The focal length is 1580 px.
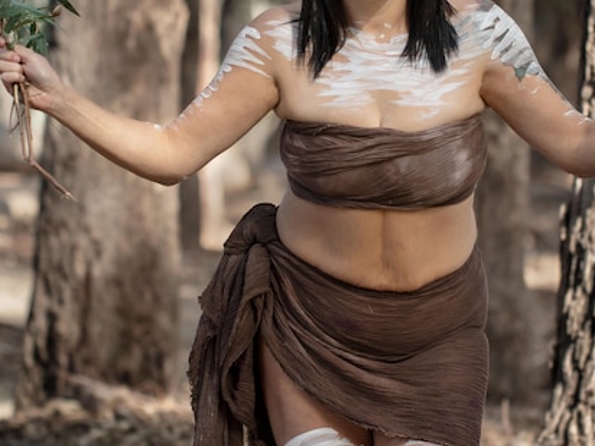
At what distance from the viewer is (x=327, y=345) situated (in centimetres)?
405

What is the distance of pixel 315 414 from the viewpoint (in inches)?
160

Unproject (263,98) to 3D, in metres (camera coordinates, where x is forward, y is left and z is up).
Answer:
(4.08, 0.09, 0.32)

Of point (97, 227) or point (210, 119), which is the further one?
point (97, 227)

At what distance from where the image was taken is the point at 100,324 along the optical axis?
9037 mm

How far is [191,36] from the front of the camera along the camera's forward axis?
18.4m

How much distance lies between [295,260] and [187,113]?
477 mm

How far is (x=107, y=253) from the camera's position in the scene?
9.06m

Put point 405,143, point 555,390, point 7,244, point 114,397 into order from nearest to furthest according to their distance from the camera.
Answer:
point 405,143 → point 555,390 → point 114,397 → point 7,244

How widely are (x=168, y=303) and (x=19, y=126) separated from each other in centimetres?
535

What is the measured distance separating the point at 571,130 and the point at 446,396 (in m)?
0.74

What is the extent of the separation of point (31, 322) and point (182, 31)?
1922 mm

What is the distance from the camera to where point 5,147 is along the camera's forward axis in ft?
87.2

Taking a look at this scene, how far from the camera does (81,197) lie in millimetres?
9025

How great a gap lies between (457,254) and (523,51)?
551 mm

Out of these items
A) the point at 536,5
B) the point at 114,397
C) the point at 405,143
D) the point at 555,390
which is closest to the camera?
the point at 405,143

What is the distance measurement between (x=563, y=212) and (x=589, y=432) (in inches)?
32.8

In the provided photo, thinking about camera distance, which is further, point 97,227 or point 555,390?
point 97,227

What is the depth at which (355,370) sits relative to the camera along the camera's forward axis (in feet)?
13.1

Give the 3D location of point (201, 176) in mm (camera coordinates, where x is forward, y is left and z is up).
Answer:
(19999, 1207, 582)

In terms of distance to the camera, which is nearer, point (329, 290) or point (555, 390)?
point (329, 290)

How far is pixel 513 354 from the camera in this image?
1096 cm

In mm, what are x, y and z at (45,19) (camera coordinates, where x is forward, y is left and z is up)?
(4099, 647, 524)
